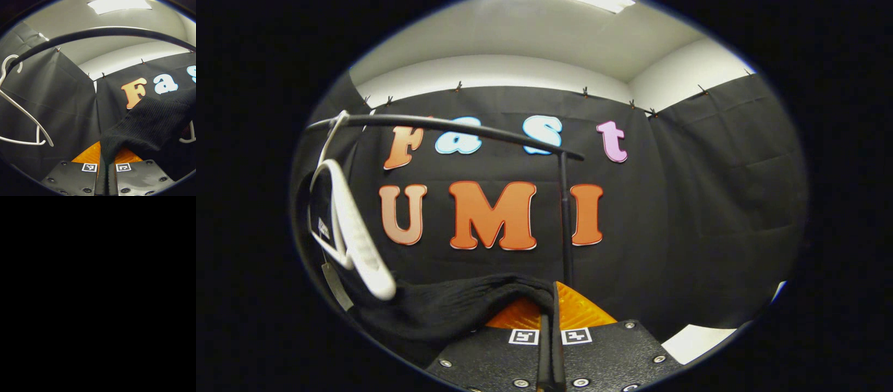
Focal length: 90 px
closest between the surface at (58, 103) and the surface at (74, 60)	The surface at (58, 103)
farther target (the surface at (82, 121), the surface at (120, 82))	The surface at (120, 82)
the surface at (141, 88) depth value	0.773 m
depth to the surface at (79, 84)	0.931 m
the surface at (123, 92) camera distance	0.872 m
